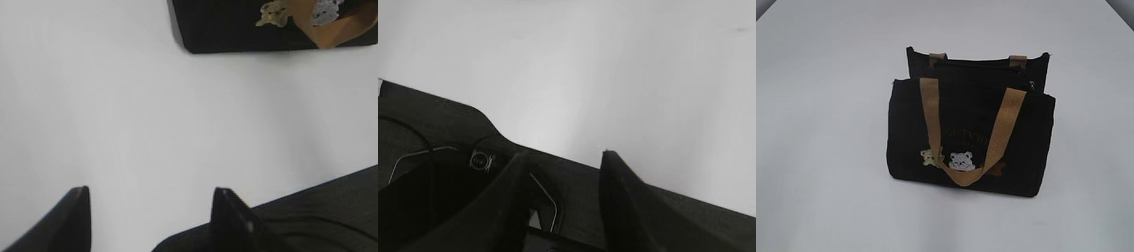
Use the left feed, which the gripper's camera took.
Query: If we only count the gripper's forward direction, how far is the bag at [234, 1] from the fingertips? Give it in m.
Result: Close to 0.212 meters.
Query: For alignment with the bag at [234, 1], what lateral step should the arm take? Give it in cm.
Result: Approximately 6.8 centimeters to the right.
